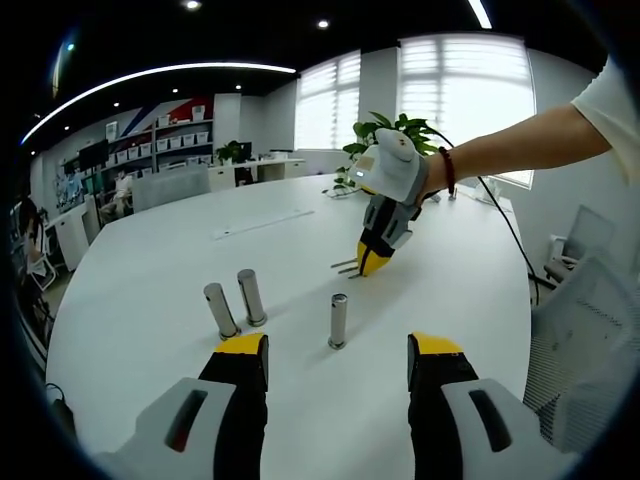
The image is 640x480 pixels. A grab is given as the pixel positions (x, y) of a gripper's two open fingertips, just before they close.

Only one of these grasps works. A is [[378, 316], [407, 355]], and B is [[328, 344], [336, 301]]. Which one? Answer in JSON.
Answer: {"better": "B", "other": "misses"}

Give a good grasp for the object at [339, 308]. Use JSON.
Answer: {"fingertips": [[329, 311], [346, 333]]}

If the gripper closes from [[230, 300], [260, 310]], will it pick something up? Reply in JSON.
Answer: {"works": false, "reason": "blocked"}

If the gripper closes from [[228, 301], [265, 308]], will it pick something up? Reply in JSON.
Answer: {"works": false, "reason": "blocked"}

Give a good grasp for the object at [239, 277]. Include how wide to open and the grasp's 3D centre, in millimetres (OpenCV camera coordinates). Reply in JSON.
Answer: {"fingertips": [[233, 301], [269, 293]], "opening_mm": 41, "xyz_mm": [-89, 57, 210]}

